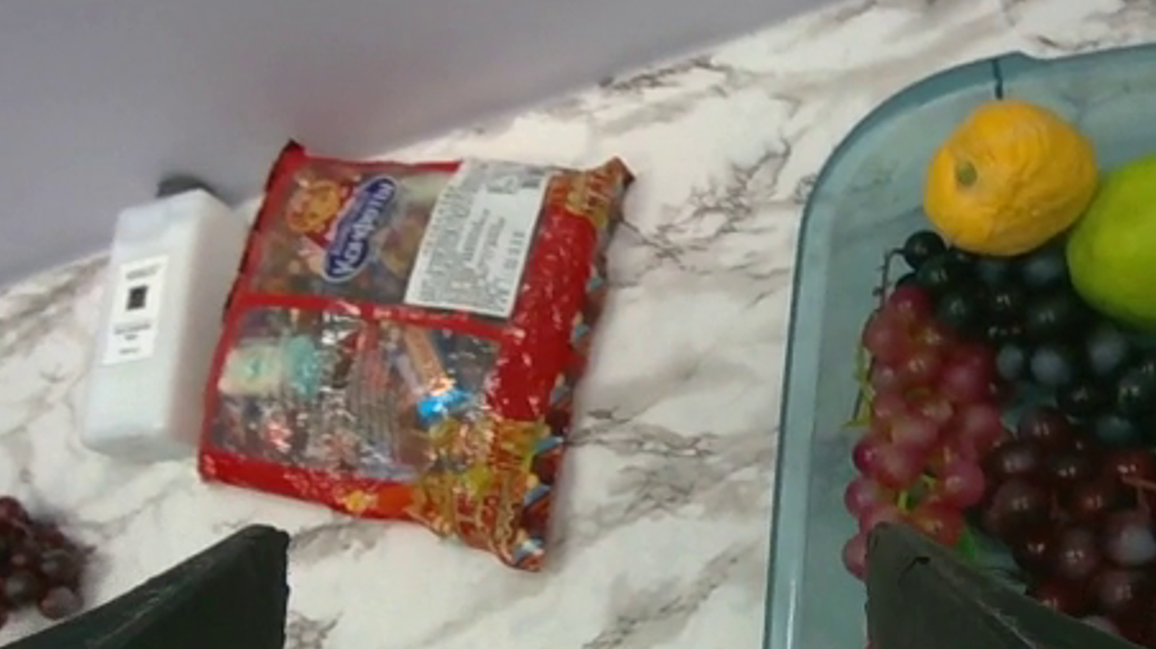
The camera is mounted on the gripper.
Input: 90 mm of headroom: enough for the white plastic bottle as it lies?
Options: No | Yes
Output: Yes
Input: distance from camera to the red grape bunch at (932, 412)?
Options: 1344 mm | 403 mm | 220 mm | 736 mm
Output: 403 mm
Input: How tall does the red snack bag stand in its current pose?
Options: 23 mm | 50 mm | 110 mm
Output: 50 mm
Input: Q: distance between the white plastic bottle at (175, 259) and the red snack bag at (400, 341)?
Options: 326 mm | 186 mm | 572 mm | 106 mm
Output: 186 mm
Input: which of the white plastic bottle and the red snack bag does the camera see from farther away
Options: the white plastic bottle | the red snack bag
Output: the white plastic bottle
